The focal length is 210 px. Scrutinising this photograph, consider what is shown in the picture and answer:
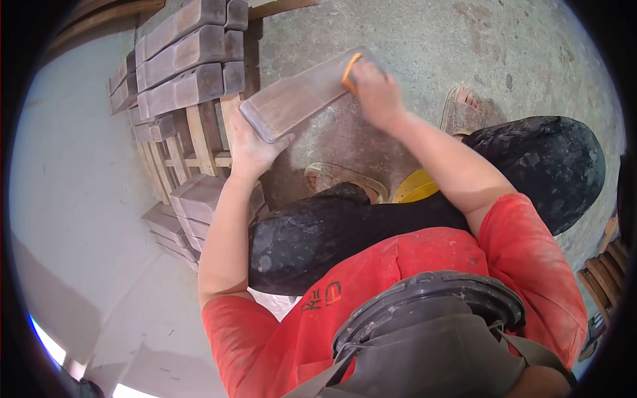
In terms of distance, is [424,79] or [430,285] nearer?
[430,285]

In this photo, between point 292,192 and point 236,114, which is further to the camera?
point 292,192

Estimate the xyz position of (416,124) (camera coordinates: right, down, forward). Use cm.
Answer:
(14.7, -12.0, 28.2)

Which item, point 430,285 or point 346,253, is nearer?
point 430,285

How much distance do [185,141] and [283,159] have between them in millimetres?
521

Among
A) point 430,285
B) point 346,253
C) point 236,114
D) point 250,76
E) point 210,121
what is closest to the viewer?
point 430,285

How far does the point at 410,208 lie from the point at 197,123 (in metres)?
0.654

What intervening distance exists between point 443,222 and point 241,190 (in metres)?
0.331

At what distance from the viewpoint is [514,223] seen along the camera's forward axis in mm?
139

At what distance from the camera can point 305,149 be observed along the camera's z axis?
602mm

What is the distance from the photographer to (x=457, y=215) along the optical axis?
30.1 centimetres

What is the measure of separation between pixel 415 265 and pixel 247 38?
2.263 ft

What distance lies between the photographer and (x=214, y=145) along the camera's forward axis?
26.96 inches

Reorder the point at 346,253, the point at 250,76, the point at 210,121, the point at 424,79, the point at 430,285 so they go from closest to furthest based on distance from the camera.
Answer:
the point at 430,285 < the point at 346,253 < the point at 424,79 < the point at 250,76 < the point at 210,121

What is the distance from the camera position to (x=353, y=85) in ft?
1.050

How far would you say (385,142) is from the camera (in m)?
0.526

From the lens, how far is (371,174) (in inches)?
22.86

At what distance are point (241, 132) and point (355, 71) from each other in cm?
23.2

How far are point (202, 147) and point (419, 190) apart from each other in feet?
2.174

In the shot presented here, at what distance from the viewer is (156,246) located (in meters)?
0.867

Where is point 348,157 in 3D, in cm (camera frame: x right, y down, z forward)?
(7.3, -12.3, 57.5)

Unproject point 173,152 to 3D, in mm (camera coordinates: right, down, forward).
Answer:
(-587, -192, 628)

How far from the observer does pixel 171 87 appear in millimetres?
303
